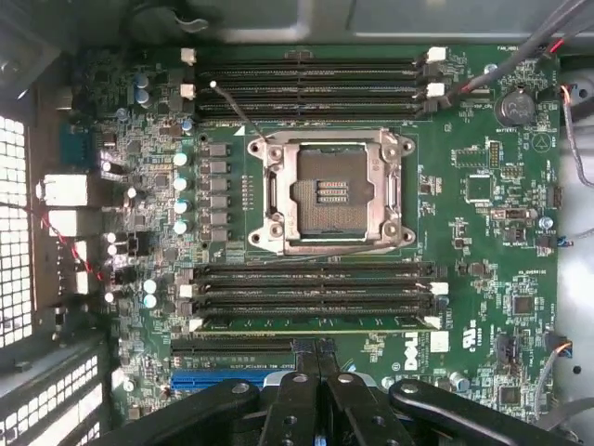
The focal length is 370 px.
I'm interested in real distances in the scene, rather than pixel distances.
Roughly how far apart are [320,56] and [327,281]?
138 mm

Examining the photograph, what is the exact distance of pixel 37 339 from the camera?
0.197m

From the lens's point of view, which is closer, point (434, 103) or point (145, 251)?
point (434, 103)

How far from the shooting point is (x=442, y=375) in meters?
0.233

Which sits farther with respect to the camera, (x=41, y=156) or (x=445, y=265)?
(x=445, y=265)

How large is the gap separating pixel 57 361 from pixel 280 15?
0.223 meters

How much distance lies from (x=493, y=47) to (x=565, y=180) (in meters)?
0.096

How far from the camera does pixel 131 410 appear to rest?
9.14 inches

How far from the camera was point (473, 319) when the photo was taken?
23.1cm

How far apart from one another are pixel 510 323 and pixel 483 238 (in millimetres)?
58

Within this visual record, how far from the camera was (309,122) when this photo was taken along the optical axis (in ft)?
0.745

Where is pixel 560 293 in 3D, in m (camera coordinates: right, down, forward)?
(0.172, 0.043, 0.235)

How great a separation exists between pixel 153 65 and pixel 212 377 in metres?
0.197

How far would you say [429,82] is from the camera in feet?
0.703

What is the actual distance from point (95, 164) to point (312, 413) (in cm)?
21.0

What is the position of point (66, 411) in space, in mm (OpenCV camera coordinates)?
(-120, 96, 189)

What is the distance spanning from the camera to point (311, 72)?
0.224 metres

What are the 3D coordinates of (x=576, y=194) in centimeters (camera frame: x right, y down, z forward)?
(18.1, -2.1, 23.3)

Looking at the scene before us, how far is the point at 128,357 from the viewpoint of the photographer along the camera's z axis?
9.16 inches

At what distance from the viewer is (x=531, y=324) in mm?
232
